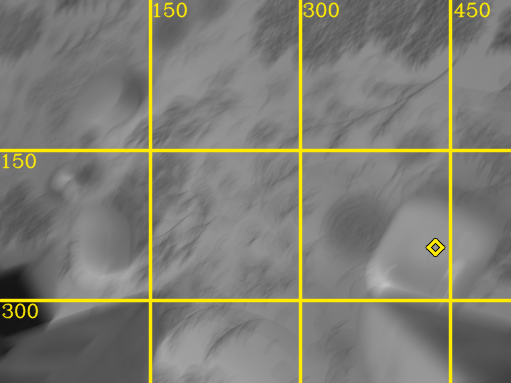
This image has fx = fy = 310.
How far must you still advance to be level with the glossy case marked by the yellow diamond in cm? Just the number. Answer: 5.1
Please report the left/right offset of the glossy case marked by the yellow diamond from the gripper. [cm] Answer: right by 8.3
